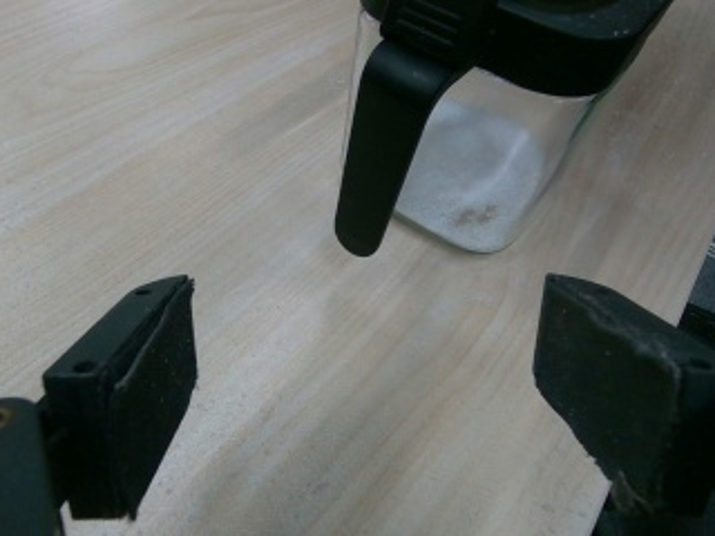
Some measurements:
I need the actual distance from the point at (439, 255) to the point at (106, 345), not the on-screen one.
12.6 cm
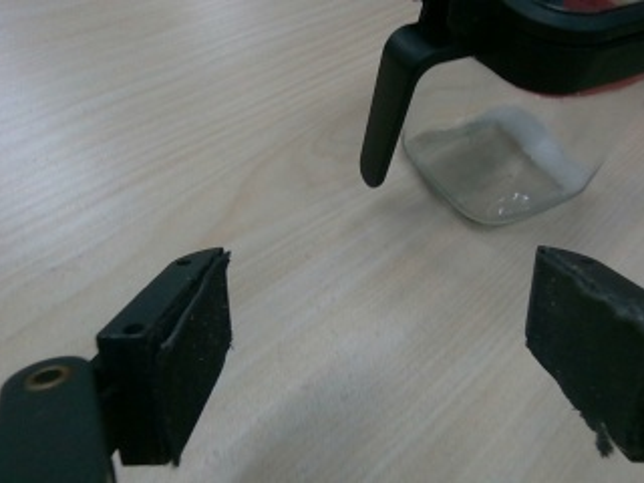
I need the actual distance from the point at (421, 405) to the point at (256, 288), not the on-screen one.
7.2 cm
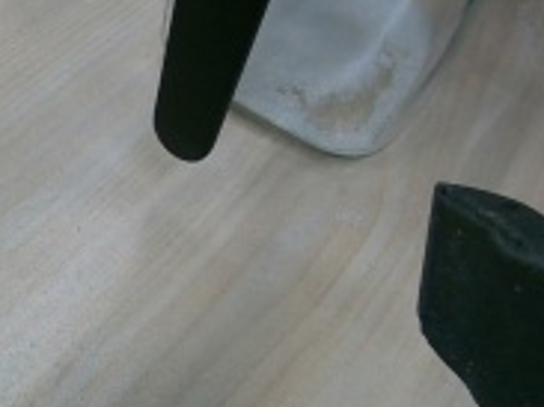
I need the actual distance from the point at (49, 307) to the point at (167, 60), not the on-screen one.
6.0 cm
